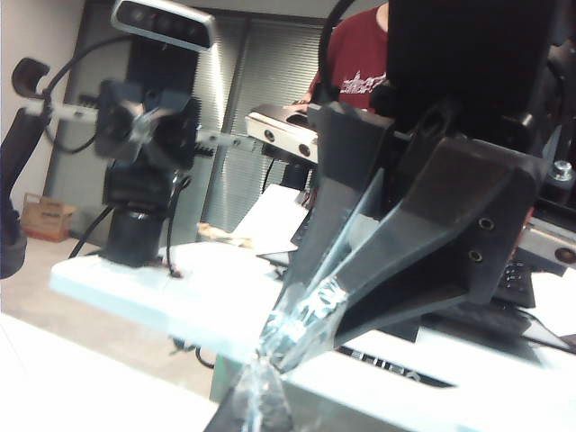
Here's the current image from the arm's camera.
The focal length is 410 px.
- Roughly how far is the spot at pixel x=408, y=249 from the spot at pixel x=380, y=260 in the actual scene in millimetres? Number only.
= 9
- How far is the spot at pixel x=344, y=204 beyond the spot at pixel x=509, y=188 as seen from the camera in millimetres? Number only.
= 23
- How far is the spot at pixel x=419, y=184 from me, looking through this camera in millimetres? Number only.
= 132
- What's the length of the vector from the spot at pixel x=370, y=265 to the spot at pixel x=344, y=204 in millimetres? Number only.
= 27
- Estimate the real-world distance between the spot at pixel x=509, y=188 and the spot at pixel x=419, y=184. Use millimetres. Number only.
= 26
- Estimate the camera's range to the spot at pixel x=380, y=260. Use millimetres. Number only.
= 130
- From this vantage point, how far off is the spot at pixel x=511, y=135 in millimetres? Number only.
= 135
